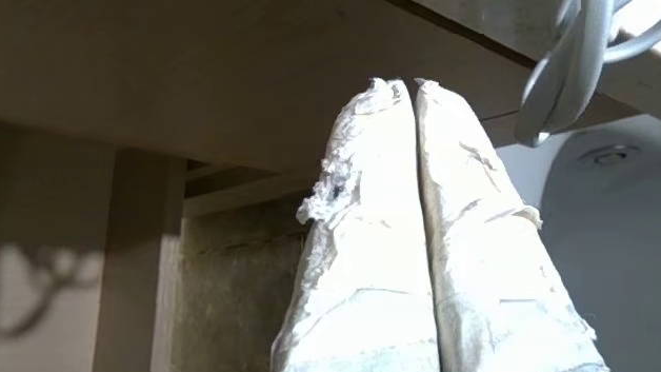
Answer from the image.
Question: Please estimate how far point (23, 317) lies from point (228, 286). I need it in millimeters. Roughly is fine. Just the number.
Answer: 201

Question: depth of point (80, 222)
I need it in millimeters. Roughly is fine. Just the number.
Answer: 743

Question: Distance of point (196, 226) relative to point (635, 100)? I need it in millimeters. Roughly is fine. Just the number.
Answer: 527

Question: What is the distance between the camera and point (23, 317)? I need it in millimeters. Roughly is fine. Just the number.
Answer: 685

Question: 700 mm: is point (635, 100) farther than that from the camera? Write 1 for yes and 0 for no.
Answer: 0

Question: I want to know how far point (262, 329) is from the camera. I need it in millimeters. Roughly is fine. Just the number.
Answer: 708

